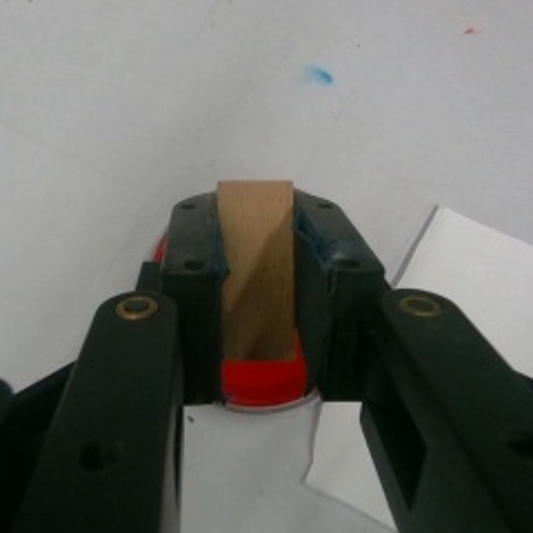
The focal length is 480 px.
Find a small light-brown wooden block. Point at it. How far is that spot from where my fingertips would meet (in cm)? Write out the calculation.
Where the fingertips would meet: pixel (248, 246), depth: about 10.8 cm
Small light-brown wooden block: pixel (254, 203), depth: about 10.0 cm
Forward = object depth - fingertip depth = 10.0 - 10.8 = -0.8 cm
Right of the fingertips: about 0.1 cm
Down from the fingertips: about -0.9 cm
Distance = sqrt(forward^2 + right^2 + down^2) = sqrt((-0.8)^2 + 0.1^2 + (-0.9)^2) = 1.2 cm
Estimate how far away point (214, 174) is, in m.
0.187
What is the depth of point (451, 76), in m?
0.182
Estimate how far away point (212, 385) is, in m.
0.086
